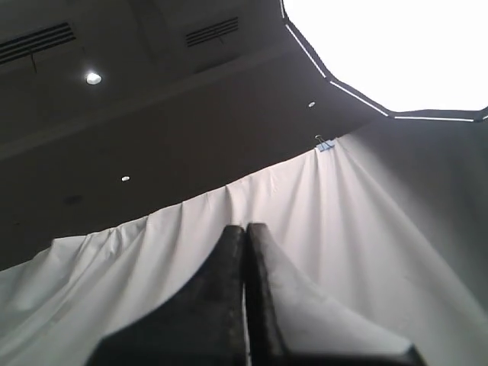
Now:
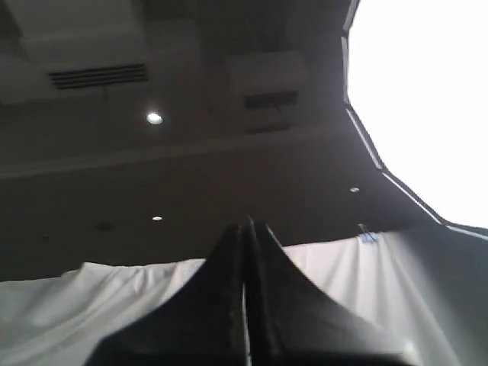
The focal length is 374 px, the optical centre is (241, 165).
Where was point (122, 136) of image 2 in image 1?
[64, 104]
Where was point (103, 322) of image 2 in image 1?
[88, 289]
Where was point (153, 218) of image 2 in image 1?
[121, 179]
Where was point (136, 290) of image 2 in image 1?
[112, 251]
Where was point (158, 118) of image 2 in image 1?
[97, 77]
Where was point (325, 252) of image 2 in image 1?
[289, 172]
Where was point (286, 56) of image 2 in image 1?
out of view
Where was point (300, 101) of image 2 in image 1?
[239, 27]
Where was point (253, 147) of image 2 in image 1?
[204, 86]
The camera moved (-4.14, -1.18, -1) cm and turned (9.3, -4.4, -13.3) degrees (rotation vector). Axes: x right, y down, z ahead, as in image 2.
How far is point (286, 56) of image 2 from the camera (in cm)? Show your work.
Same point in image 1: out of view, so can't triangulate
Depth ≈ 147.5 cm
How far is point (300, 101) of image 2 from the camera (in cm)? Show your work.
Same point in image 1: (239, 27)
Lens distortion: small
Corrected for the turn = (239, 27) rotated by (-9.3, 4.4, 13.3) degrees = (291, 98)
Parallax in x = 291 - 300 = -9 px, too small to triangulate
Depth ≈ 164.6 cm
